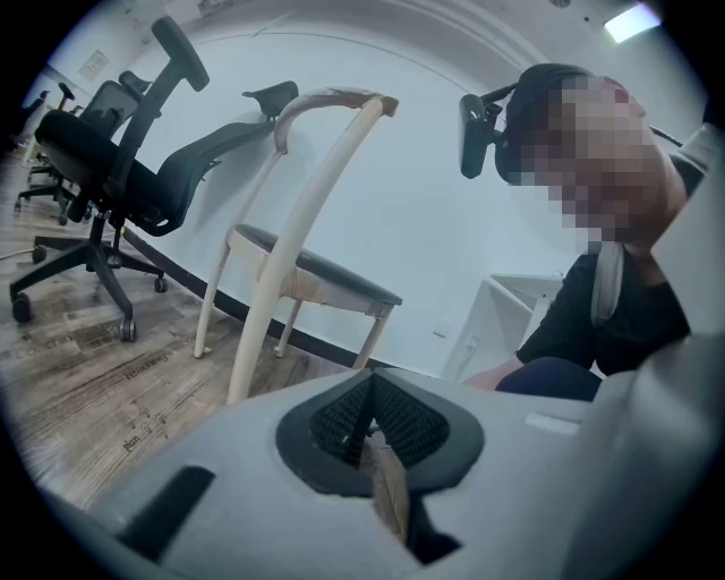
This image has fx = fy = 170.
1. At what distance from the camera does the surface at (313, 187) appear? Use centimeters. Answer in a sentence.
The depth of the surface at (313, 187) is 17.4 cm.
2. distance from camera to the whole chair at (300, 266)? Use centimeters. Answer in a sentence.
The whole chair at (300, 266) has a depth from the camera of 19.5 cm.
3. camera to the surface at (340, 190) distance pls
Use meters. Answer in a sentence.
In this image, the depth of the surface at (340, 190) is roughly 0.742 m.
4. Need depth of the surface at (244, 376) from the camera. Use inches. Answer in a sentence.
Measured from the camera, the surface at (244, 376) is 7.0 in away.
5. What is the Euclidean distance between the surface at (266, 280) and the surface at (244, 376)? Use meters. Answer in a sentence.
Between the surface at (266, 280) and the surface at (244, 376), the distance is 0.132 m.
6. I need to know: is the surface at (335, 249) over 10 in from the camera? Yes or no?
yes
